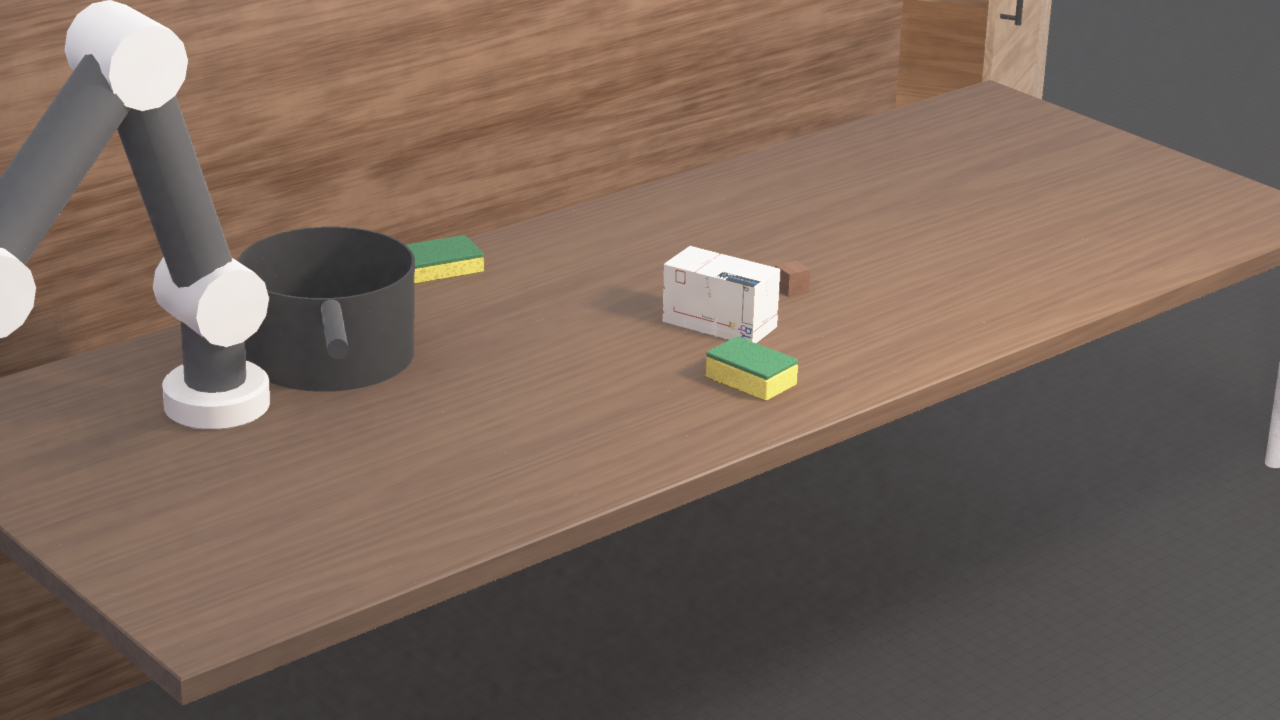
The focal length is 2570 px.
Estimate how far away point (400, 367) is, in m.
2.914
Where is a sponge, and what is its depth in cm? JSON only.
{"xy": [446, 258], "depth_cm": 313.7}
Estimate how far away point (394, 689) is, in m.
3.440
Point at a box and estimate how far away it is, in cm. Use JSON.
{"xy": [720, 295], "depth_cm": 299.3}
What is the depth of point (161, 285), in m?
2.762
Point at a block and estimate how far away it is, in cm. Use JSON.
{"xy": [793, 278], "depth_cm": 311.4}
